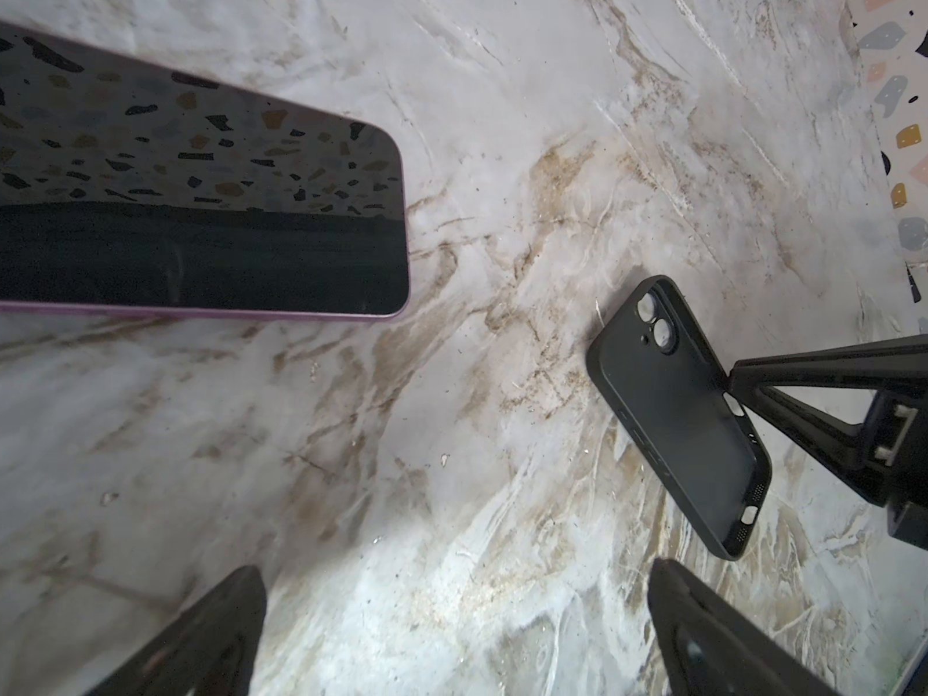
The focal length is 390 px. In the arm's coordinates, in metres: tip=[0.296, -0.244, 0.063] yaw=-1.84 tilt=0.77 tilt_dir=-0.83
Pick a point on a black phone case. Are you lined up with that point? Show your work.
Black phone case: pixel (699, 445)
Where the gripper would land if it went straight down: (383, 539)
Error right in the picture ≈ 0.188 m
Error up in the picture ≈ 0.029 m
Picture right, in the arm's axes = (cos(yaw), sin(yaw)) = (cos(-1.84), sin(-1.84)) = (-0.266, -0.964)
Picture up, in the arm's axes = (-sin(yaw), cos(yaw)) = (0.964, -0.266)
Move = error right × picture right + error up × picture up = 0.188 × (-0.266, -0.964) + 0.029 × (0.964, -0.266) = (-0.022, -0.189) m
Target = tip + move = (0.296, -0.244) + (-0.022, -0.189) = (0.274, -0.433) m
Distance to move = √((-0.022)² + (-0.189)²) = 0.190 m
Lined up (within 0.02 m)? 0.190 ≥ 0.02, so no
